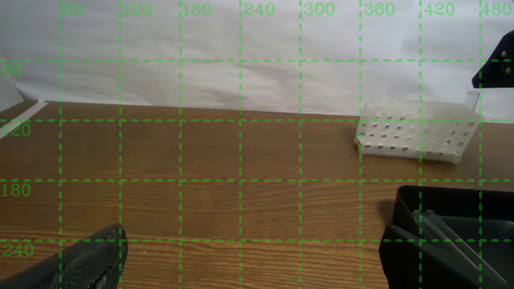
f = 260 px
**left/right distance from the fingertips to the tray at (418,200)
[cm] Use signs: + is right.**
+20.9

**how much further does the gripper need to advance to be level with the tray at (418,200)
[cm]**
20.3

